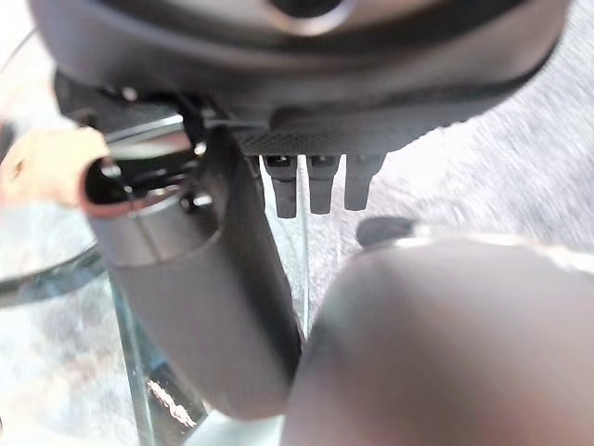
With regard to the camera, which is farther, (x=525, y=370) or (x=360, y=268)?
(x=360, y=268)

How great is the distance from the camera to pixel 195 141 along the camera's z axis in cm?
5.7

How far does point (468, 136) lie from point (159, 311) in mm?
601

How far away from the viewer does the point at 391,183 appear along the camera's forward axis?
0.556 metres

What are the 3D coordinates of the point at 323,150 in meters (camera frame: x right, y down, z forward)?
(0.008, -0.022, 0.078)

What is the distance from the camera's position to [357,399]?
0.335 feet

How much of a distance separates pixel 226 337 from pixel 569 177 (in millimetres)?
638

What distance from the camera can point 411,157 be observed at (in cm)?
54.5

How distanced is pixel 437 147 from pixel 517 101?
14.4cm

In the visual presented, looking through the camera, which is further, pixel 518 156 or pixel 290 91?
pixel 518 156

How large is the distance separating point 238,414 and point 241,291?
5.5cm

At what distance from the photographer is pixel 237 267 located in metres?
0.066

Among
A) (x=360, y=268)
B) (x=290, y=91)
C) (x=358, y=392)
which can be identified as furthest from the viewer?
(x=360, y=268)

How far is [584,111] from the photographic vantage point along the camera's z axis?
46.0 centimetres

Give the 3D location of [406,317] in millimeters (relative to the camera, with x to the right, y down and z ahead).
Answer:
(48, 37, 117)

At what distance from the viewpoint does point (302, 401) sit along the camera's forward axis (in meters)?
0.105

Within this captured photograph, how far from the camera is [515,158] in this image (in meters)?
0.493

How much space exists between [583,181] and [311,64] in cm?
64.0

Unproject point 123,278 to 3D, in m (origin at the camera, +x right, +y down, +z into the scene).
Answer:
(-0.037, 0.011, 0.061)

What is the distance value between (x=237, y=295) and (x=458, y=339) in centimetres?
9.9

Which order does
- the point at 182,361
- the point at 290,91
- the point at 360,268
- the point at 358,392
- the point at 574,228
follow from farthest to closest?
the point at 574,228
the point at 360,268
the point at 358,392
the point at 182,361
the point at 290,91

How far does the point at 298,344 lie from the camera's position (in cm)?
9.5
